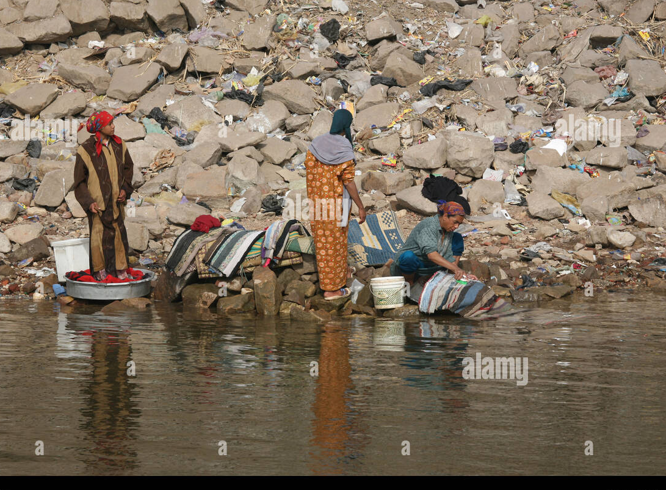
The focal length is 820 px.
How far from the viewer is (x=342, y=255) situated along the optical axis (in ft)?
25.6

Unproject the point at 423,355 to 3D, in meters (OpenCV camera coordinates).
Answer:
(0.66, 0.80, 5.96)

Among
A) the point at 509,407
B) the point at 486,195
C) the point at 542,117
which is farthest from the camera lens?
the point at 542,117

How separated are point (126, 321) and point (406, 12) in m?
11.0

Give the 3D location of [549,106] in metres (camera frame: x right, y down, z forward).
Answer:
(3.64, -2.34, 13.88)

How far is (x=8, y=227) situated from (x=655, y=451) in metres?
8.67

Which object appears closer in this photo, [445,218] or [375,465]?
[375,465]

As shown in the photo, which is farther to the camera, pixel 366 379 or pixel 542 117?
pixel 542 117

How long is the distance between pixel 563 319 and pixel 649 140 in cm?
622

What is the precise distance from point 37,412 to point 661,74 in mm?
12394

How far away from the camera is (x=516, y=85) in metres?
14.2

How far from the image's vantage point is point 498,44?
50.7 ft

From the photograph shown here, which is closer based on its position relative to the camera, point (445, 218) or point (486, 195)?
point (445, 218)

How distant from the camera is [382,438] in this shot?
4.09m

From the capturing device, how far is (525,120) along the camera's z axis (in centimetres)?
1334

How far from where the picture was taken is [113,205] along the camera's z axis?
8216mm

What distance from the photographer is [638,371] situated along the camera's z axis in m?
5.48

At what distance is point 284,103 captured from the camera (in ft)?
45.2

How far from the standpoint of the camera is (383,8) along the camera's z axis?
643 inches

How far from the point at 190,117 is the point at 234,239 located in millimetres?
5583

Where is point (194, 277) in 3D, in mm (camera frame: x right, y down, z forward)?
(-1427, 330, 8403)

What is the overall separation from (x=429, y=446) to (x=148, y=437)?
139cm

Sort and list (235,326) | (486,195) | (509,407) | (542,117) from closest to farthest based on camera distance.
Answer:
(509,407), (235,326), (486,195), (542,117)
